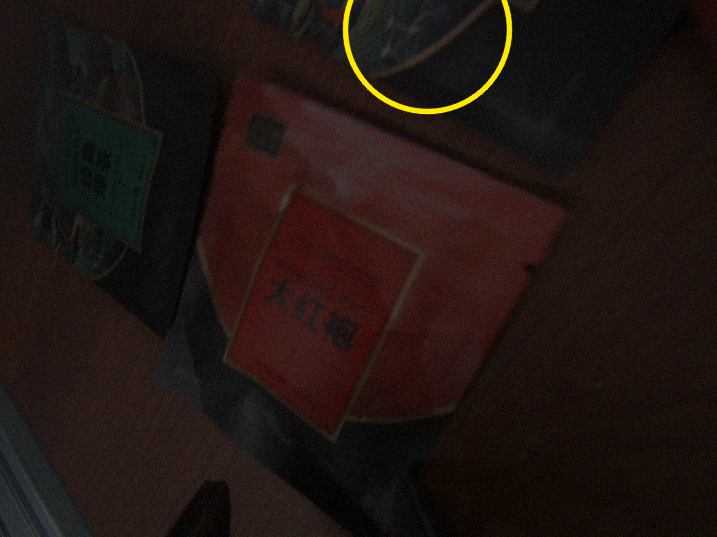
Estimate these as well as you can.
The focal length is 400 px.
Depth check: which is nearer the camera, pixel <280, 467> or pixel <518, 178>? pixel <518, 178>
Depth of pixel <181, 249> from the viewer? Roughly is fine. 0.12 metres
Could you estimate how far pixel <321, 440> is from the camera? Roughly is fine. 0.10 metres
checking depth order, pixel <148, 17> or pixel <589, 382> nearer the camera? pixel <589, 382>
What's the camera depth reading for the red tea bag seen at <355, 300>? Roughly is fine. 0.10 metres
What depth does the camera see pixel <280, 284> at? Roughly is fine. 0.10 metres
